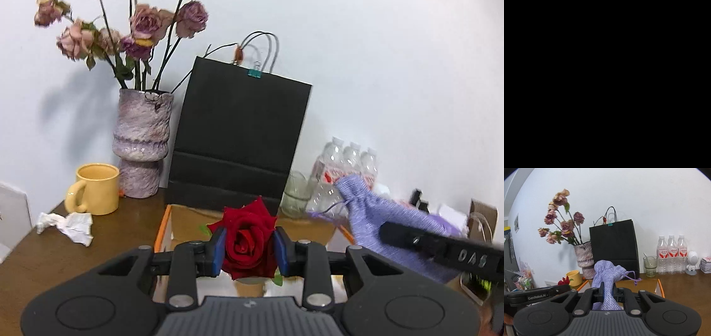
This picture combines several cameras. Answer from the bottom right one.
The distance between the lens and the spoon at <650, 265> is 0.508 meters.
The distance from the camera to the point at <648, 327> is 0.040 meters.
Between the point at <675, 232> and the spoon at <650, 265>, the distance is 0.260 meters.
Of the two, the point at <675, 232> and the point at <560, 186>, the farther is the point at <560, 186>.
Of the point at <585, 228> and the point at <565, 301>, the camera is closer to the point at <565, 301>.
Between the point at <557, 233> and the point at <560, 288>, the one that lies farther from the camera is the point at <557, 233>.
